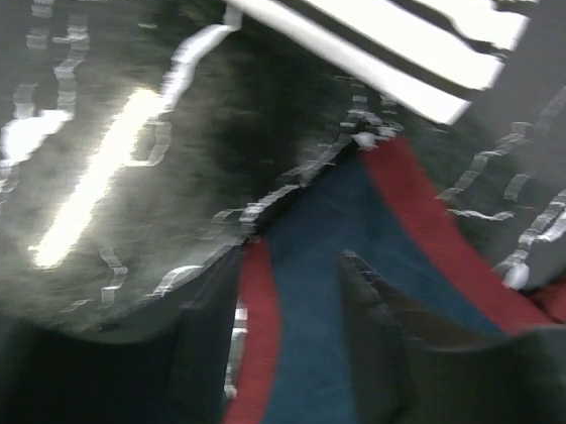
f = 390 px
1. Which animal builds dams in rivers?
The beaver
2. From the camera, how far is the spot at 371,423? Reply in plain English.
The distance from the camera to the spot at 371,423 is 7 cm.
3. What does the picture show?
Two dark gripper fingers reach over a blue item with red edges, with a black-and-white striped item nearby.
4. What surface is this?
It is a dark, shiny, marble-like surface with white veins.
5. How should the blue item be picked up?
Close the gripper gently on it and lift slowly, in case it is soft or slips.
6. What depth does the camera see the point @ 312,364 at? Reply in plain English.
The point @ 312,364 appears at a camera distance of 20 cm.
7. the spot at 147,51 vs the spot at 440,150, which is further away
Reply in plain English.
From the camera's viewpoint, the farther of the spot at 147,51 and the spot at 440,150 is the spot at 440,150.
